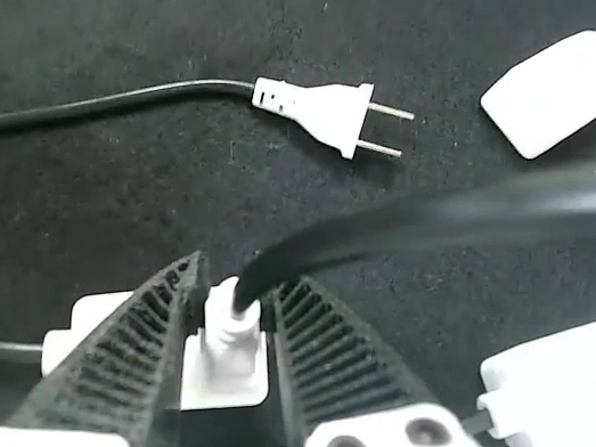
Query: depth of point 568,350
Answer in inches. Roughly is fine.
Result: About 6 in from the camera.
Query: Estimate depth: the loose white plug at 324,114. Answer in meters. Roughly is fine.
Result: Its depth is about 0.16 m.
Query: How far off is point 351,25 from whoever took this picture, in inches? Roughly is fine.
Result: It's roughly 8 in from the lens.
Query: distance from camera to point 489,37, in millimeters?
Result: It's roughly 206 mm from the lens.
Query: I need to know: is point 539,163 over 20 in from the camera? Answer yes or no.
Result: No.
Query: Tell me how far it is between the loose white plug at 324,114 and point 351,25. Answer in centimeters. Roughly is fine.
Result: Approximately 5 cm.
